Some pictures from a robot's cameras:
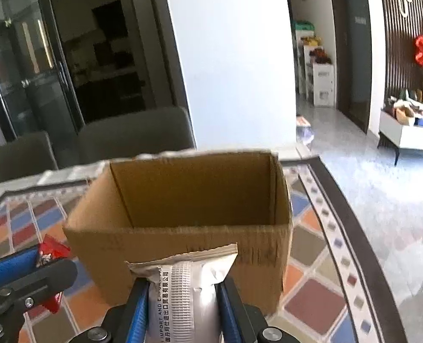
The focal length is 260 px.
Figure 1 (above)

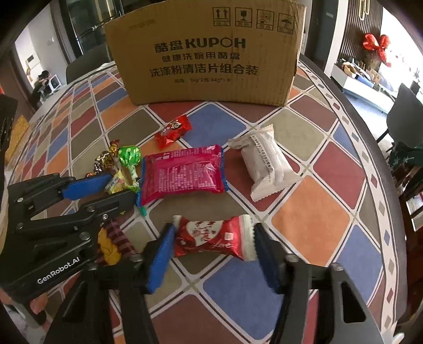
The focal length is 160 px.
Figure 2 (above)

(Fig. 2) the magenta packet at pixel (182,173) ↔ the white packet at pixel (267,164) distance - 0.07m
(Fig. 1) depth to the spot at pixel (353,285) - 0.30m
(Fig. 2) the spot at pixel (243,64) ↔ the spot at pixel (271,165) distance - 0.12m
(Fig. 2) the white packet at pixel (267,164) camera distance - 0.12m
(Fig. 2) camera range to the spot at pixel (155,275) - 0.07m
